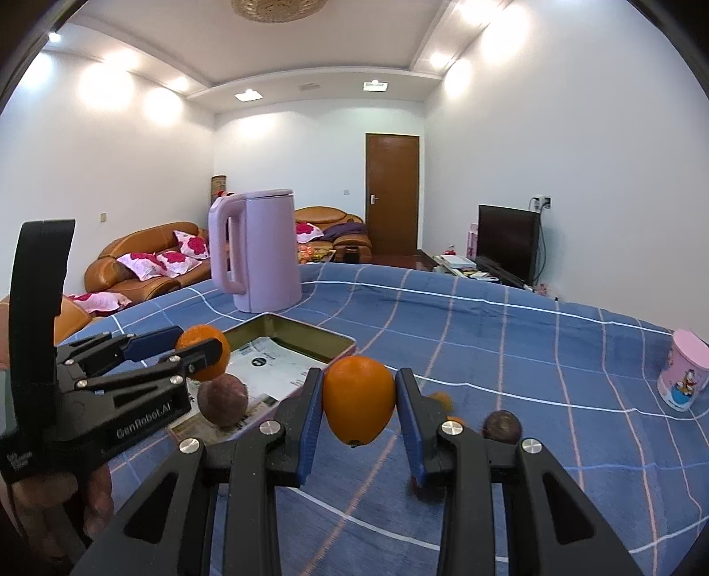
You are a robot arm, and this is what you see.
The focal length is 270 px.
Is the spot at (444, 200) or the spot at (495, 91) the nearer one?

The spot at (495, 91).

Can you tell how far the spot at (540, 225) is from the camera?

Approximately 1.28 meters.

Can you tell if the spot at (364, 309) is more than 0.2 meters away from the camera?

Yep.

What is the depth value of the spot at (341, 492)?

Approximately 0.16 meters.

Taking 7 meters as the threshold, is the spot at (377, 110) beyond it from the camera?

Nope.

